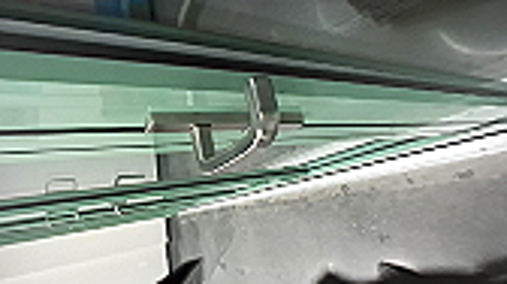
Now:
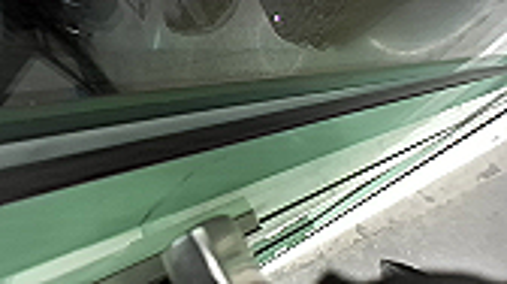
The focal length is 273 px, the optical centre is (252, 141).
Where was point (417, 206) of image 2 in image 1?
[397, 184]
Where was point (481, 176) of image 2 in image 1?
[457, 176]
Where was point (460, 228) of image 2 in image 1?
[422, 208]
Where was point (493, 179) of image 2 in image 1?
[464, 181]
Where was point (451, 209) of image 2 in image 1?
[422, 193]
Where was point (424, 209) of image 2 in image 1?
[401, 187]
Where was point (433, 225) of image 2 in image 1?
[403, 200]
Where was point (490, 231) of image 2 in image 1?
[443, 217]
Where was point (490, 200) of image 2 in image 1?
[454, 195]
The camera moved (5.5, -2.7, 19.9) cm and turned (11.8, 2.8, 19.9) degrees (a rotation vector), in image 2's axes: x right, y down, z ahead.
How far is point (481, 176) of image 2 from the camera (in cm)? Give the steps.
Same point in image 1: (457, 176)
Lens distortion: small
Corrected for the turn = (457, 176) rotated by (-11.8, -2.8, -19.9) degrees = (450, 162)
Shift in x = 450 - 481 = -31 px
Pixels from centre = 450 - 252 = 198 px
Depth = (focal length * move right - pixels from centre * move ahead) / shift = (273 * 5.5 - 198 * 19.9) / (-31) = (1501.5 - 3940.2) / (-31) = -2438.7 / (-31) = 78.7 cm
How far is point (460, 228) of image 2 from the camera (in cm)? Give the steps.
Same point in image 1: (422, 208)
Lens distortion: small
Corrected for the turn = (422, 208) rotated by (-11.8, -2.8, -19.9) degrees = (435, 204)
Shift in x = 435 - 460 = -25 px
Pixels from centre = 435 - 252 = 183 px
Depth = (focal length * move right - pixels from centre * move ahead) / shift = (273 * 5.5 - 183 * 19.9) / (-25) = (1501.5 - 3641.7) / (-25) = -2140.2 / (-25) = 85.6 cm
